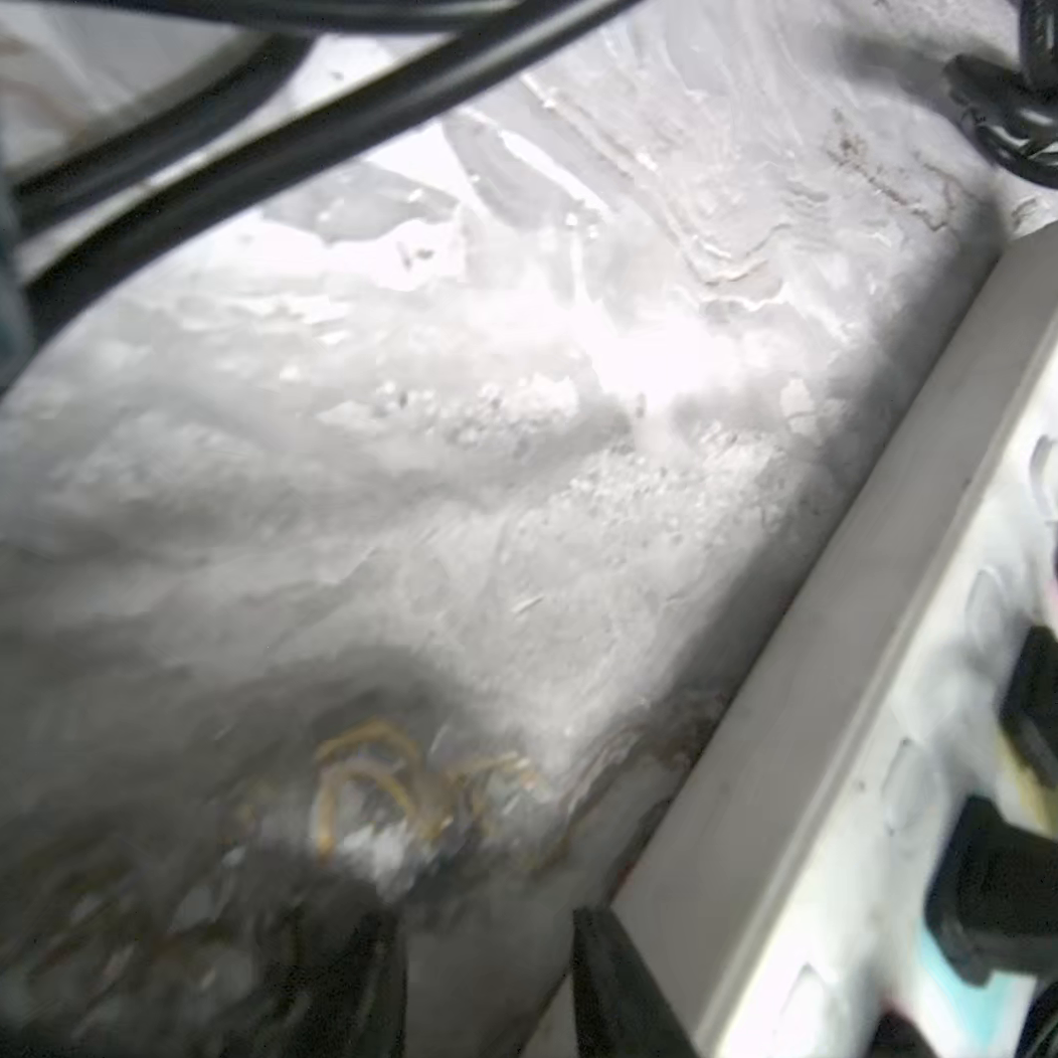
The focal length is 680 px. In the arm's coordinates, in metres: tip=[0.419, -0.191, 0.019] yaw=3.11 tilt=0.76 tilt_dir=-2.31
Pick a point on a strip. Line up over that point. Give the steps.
Strip: at (847, 670)
Spot straight below the gripper: (463, 930)
Gap right in the image ≈ 0.067 m
Gap up in the image ≈ 0.035 m
Image right, in the arm's axes = (cos(yaw), sin(yaw)) = (cos(3.11), sin(3.11)) = (-1.000, 0.032)
Image up, in the arm's axes = (-sin(yaw), cos(yaw)) = (-0.032, -1.000)
Move = gap right * image right + gap up * image up = 0.067 * (-1.000, 0.032) + 0.035 * (-0.032, -1.000) = (-0.068, -0.033) m
Goal = tip + move = (0.419, -0.191) + (-0.068, -0.033) = (0.351, -0.224) m
Length of the move = sqrt((-0.068)^2 + (-0.033)^2) = 0.076 m
Lined up before the move (within 0.02 m)? 0.076 >= 0.02, so no
